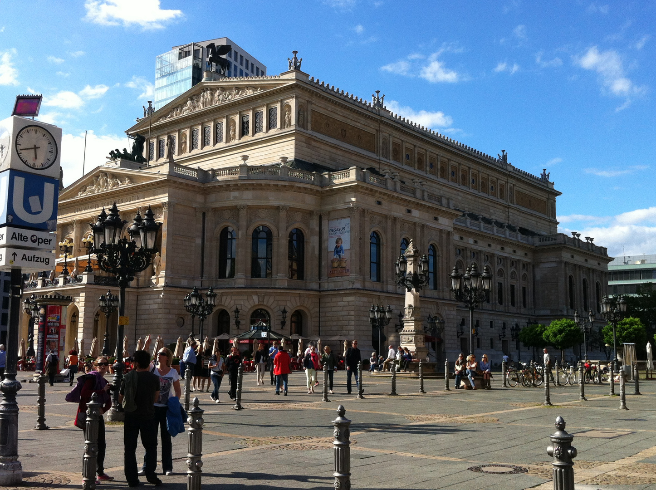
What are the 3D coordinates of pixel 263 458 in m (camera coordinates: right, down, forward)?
(-1.01, 3.35, 10.77)

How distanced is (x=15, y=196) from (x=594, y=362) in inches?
1493

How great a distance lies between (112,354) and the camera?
4909 centimetres

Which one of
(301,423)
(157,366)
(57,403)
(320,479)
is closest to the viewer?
(320,479)

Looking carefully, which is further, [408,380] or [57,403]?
[408,380]

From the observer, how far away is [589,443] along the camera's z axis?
12.5m

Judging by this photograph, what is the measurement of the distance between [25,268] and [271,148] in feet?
154

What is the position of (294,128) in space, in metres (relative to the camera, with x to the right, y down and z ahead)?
(-2.69, -9.30, 54.62)

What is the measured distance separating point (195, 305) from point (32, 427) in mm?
21890

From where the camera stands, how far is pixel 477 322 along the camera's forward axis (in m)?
69.3

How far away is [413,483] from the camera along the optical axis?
896 centimetres

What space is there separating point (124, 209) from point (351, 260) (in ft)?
58.9

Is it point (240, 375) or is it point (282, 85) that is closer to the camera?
point (240, 375)

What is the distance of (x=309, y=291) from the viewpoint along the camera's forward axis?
165 feet

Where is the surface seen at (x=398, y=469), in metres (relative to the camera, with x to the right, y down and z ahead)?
(1.01, 3.23, 9.87)

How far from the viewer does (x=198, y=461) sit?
25.5 ft

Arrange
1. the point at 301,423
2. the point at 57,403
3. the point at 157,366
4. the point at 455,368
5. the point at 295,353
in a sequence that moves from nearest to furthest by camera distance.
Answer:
1. the point at 157,366
2. the point at 301,423
3. the point at 57,403
4. the point at 455,368
5. the point at 295,353

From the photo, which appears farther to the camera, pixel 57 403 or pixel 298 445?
pixel 57 403

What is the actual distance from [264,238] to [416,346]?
62.9 feet

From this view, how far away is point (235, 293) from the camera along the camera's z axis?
162ft

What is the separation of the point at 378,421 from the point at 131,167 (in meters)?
47.5

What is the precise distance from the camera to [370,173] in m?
52.8

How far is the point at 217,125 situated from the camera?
60781 mm
